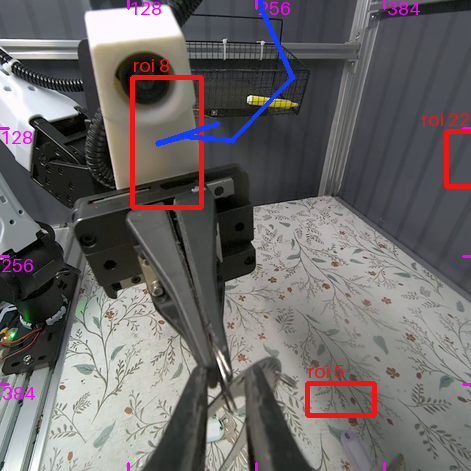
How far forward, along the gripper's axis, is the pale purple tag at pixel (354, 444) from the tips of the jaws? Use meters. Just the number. 0.109
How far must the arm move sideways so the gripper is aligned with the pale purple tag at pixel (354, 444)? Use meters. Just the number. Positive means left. -0.153
